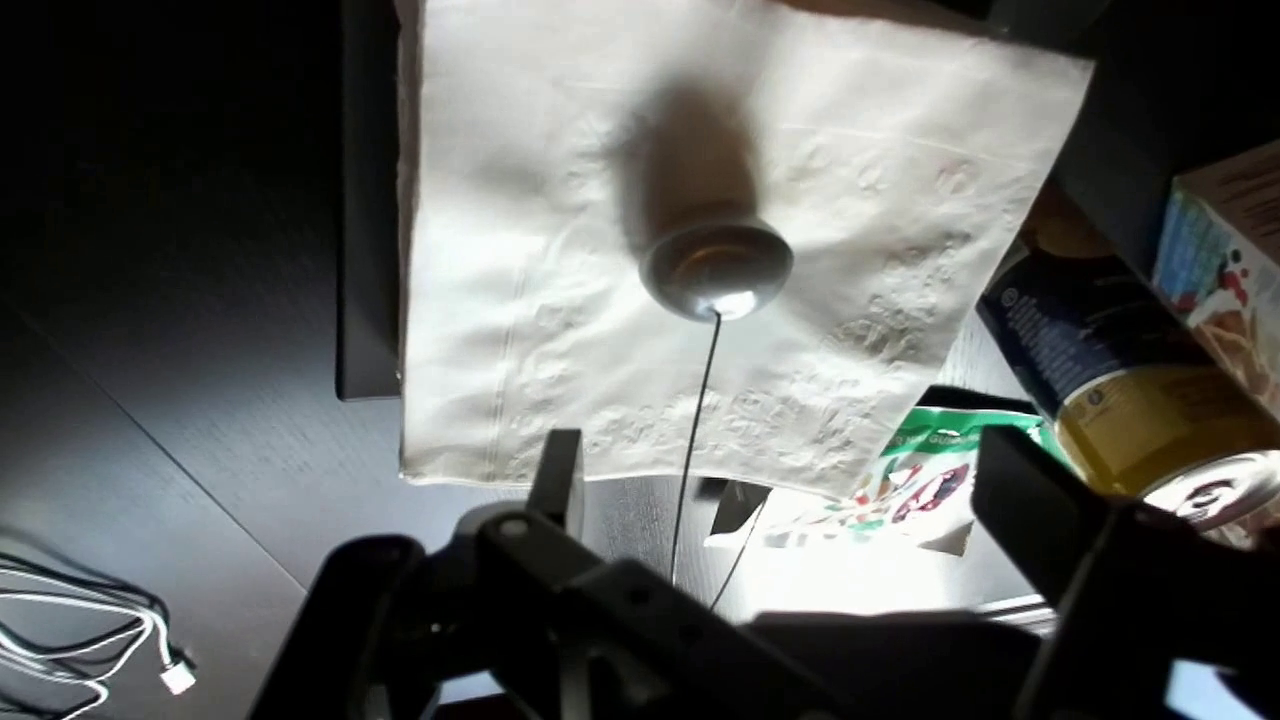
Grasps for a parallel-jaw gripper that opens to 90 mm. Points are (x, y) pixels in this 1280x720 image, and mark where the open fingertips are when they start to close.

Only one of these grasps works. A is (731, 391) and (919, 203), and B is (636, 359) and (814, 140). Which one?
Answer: B

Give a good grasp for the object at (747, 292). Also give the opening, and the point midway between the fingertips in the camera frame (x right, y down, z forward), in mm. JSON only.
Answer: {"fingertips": [[704, 328], [730, 180]], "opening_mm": 50, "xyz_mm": [20, -28, 199]}

